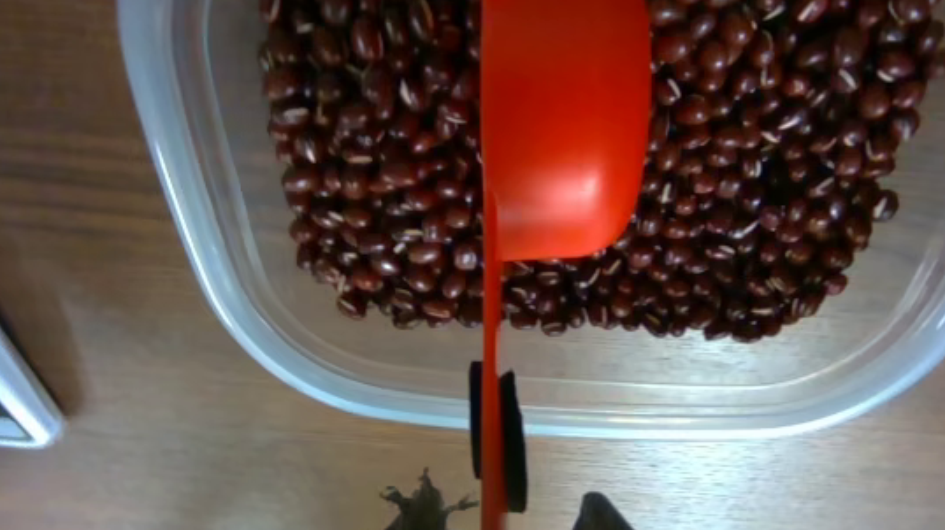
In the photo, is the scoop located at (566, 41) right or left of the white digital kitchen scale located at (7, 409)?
Right
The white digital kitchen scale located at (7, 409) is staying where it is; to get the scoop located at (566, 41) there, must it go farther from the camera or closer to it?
Farther
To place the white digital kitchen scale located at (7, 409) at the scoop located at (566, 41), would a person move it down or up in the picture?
Up
